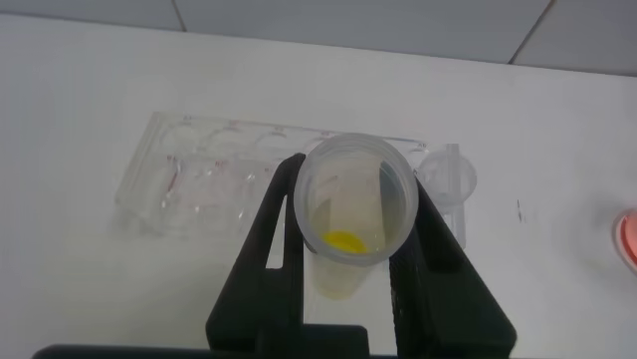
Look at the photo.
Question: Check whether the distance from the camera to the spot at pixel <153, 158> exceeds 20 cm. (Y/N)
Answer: Y.

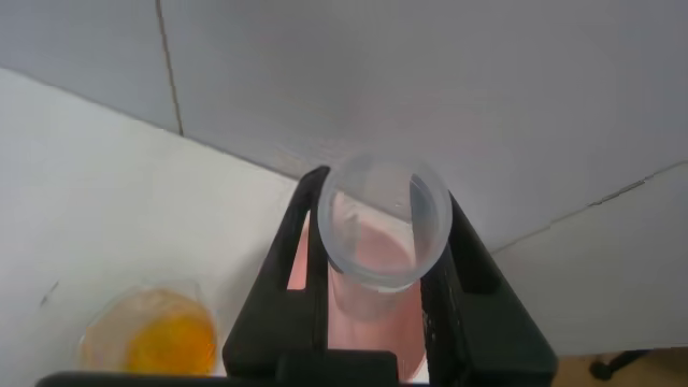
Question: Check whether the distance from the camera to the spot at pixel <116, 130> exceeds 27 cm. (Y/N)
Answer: Y.

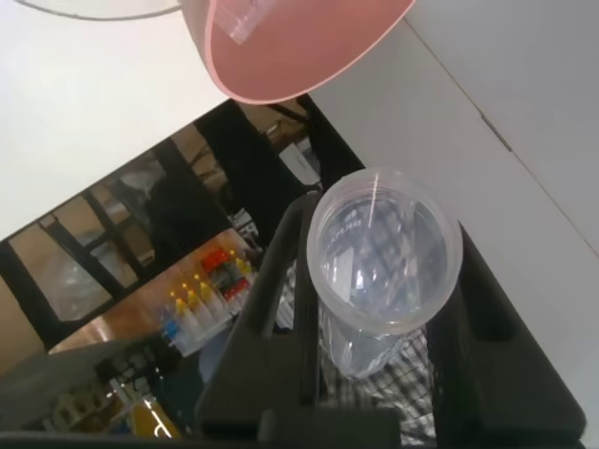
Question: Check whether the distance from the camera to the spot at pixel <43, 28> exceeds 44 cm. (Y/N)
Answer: N.

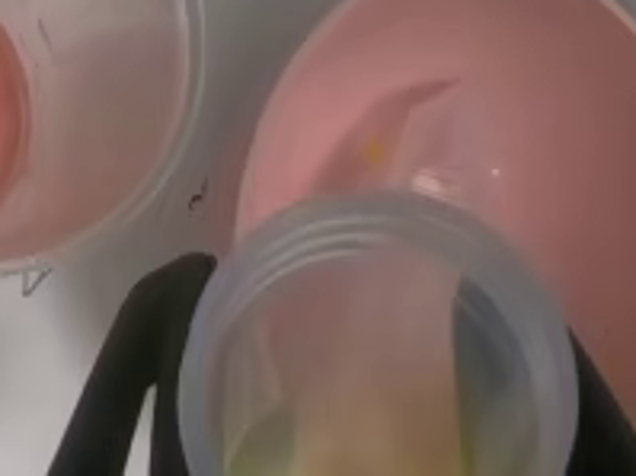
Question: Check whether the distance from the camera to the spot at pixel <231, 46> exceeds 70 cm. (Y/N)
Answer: N.

